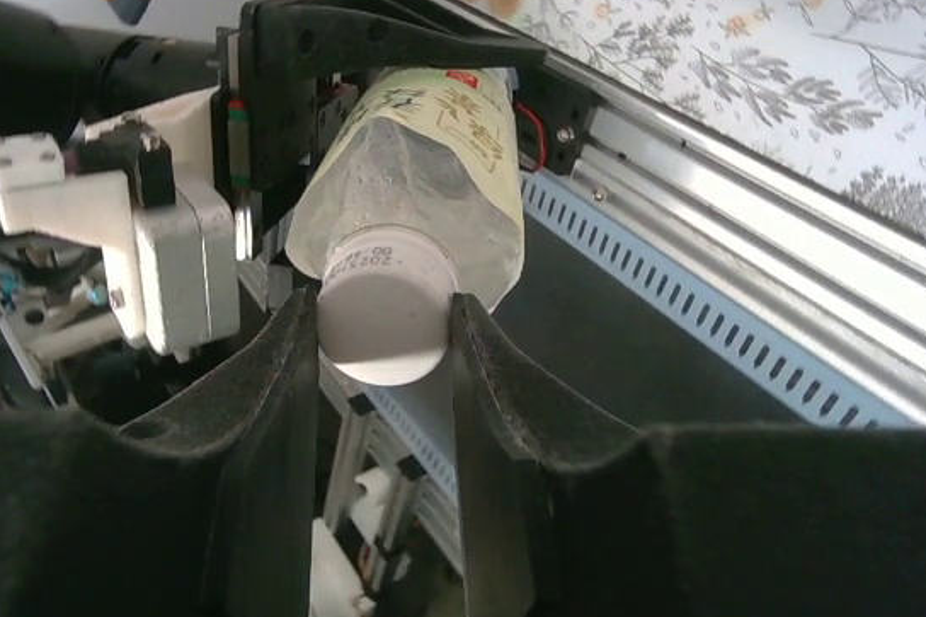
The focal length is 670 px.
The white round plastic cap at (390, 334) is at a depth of 15 centimeters.
